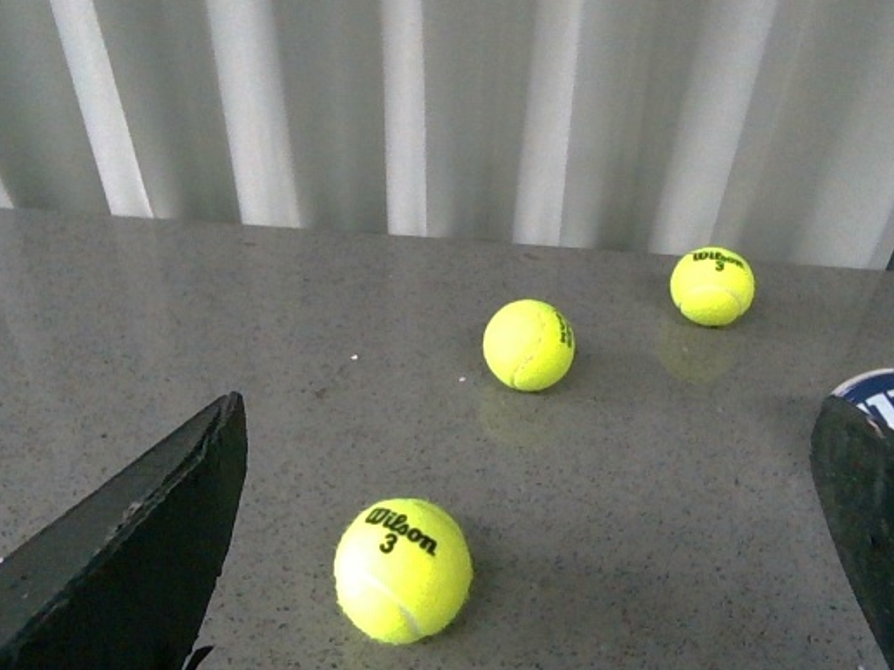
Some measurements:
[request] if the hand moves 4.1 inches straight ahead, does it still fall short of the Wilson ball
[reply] yes
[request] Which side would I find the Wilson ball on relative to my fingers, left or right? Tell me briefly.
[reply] Left, no doubt.
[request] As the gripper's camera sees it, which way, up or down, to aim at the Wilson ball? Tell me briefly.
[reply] Should be down.
